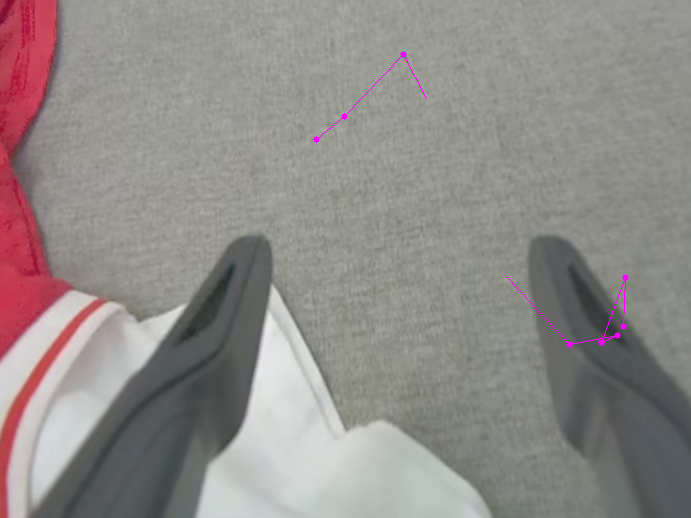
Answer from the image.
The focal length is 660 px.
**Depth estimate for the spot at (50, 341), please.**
about 16.9 cm

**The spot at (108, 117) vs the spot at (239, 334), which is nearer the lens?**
the spot at (239, 334)

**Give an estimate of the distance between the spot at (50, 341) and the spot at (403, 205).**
about 10.4 cm

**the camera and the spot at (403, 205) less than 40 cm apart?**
yep

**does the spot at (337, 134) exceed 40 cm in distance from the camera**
nope

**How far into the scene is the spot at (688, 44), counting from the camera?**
about 21.5 cm

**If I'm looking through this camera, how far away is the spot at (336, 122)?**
about 22.7 cm

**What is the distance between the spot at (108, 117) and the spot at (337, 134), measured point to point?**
about 9.3 cm

